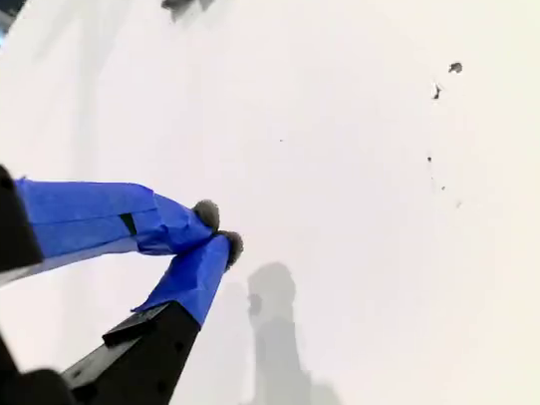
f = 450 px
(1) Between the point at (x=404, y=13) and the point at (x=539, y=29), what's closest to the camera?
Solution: the point at (x=539, y=29)
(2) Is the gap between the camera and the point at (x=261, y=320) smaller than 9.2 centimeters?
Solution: no
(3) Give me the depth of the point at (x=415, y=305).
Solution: 10.2 centimeters
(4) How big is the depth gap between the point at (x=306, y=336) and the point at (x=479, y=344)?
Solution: 2.8 centimeters
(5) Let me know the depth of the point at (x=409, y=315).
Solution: 10.2 centimeters
